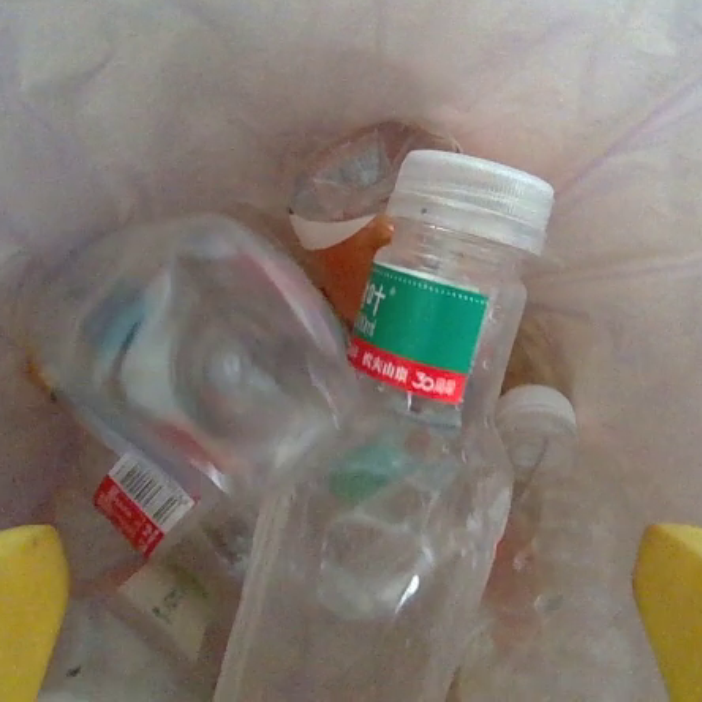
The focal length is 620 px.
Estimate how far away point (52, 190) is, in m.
0.180
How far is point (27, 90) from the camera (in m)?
0.145
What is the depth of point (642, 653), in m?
0.202
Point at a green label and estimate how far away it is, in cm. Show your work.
Location: (441, 291)
Endpoints: (360, 317), (475, 350)
Span in pixels = √((475 - 360)² + (350 - 317)²) = 120 px
Real span ≈ 3.0 cm
Depth = focal length × real span / span in pixels = 620 × 3.0 / 120 = 15.5 cm
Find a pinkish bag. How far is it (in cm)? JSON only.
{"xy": [86, 54], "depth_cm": 15.0}
